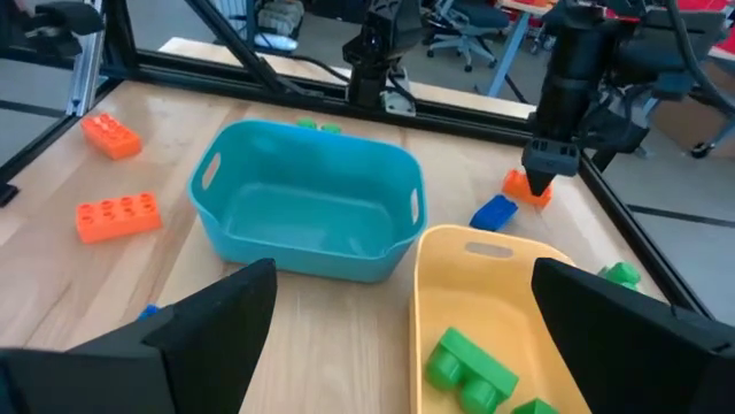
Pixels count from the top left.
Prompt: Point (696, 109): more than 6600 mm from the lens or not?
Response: No

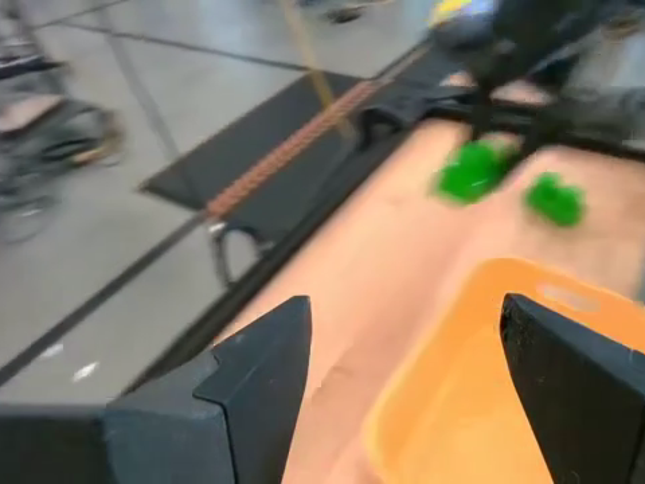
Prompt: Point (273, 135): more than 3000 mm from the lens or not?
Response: No

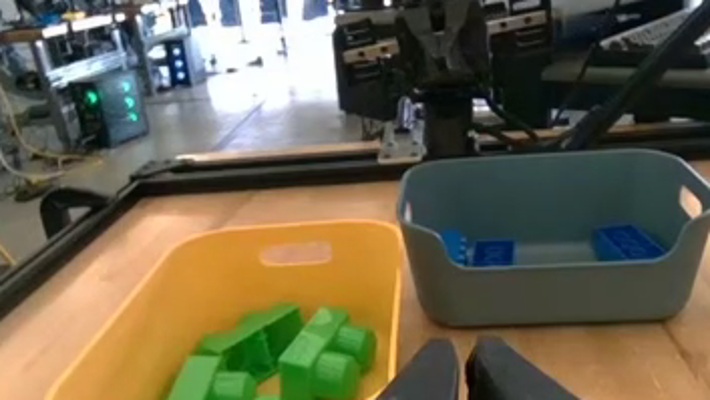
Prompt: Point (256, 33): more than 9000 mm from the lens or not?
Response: No

